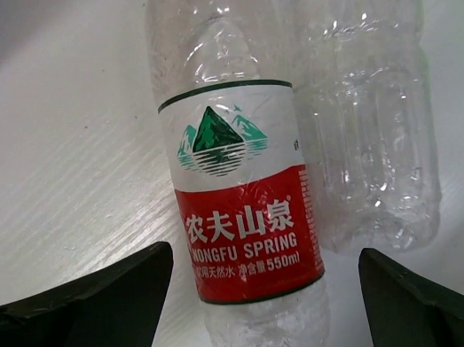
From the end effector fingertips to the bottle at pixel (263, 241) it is 1.2 cm.
